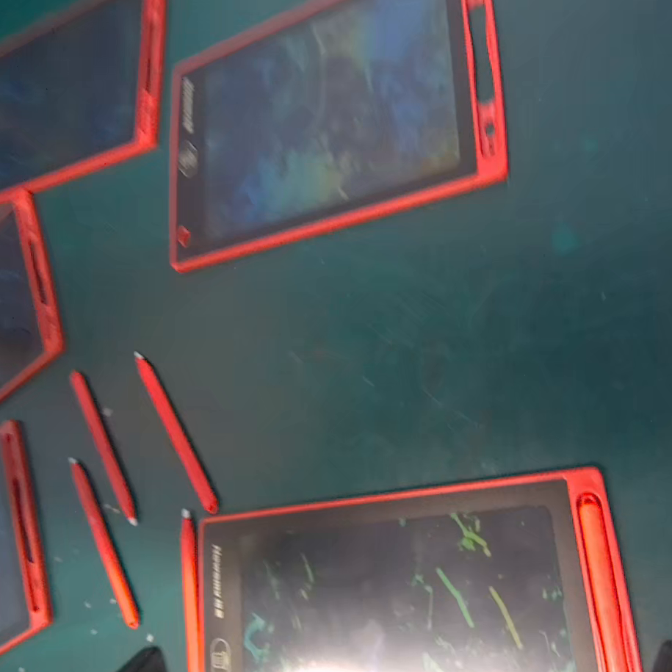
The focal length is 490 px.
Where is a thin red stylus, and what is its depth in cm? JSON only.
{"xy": [77, 380], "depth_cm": 35.2}
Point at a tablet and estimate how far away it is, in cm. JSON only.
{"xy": [341, 113], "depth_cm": 30.1}
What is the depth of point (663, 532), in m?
0.208
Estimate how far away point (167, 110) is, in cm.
36.0
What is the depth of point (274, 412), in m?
0.290
